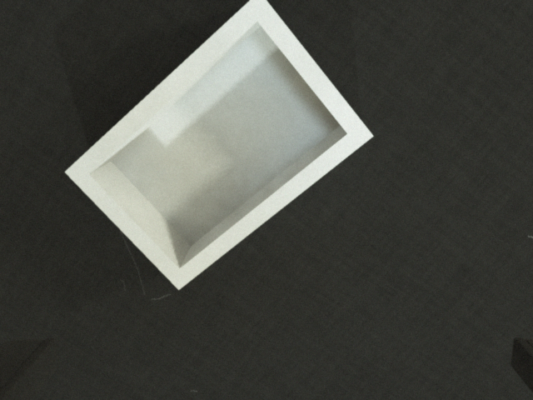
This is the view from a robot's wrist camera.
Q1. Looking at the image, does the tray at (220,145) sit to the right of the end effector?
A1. no

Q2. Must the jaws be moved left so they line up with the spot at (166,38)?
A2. yes

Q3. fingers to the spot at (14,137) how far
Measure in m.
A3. about 0.176 metres

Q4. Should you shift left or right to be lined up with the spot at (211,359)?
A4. left

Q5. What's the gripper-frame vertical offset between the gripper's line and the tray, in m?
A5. up 0.021 metres

